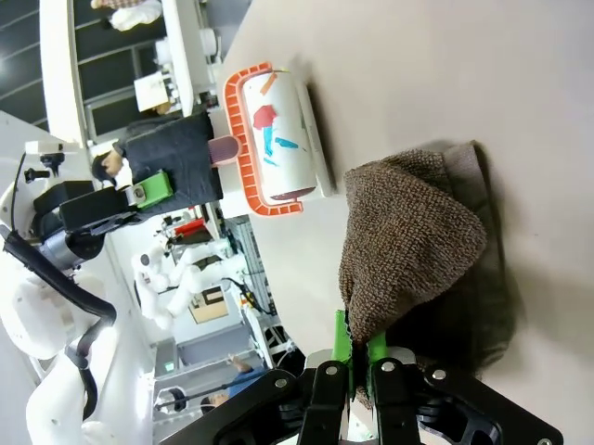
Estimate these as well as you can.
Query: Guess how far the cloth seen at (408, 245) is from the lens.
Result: Approx. 11.6 centimeters
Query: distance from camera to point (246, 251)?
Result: Approx. 211.1 centimeters
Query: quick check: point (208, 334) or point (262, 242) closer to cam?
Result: Point (262, 242)
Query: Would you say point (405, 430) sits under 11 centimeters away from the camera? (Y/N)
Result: Y
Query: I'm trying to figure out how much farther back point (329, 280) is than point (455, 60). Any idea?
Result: Approx. 25.3 centimeters
